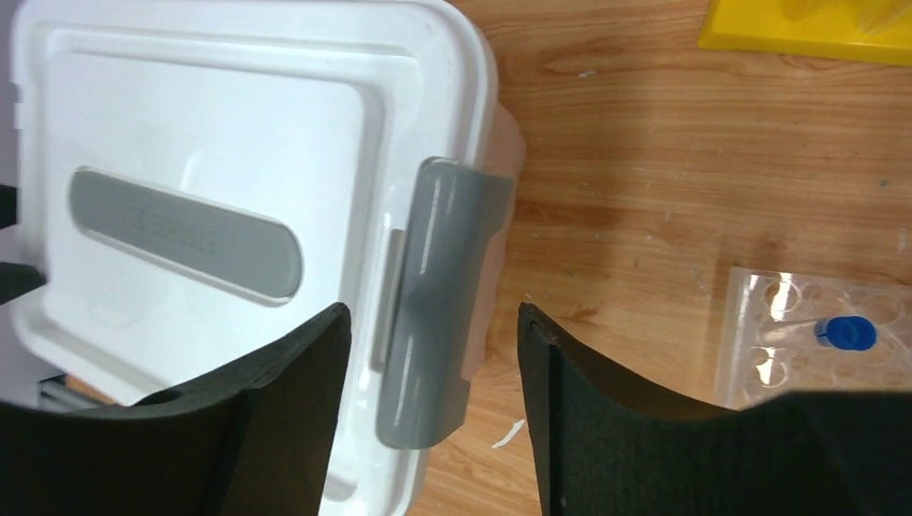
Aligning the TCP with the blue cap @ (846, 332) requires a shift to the right.
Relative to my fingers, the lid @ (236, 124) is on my left.
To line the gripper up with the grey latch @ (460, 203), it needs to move 1 centimeter right.
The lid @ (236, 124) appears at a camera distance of 19 centimeters.
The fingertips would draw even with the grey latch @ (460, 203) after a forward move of 3 centimeters.
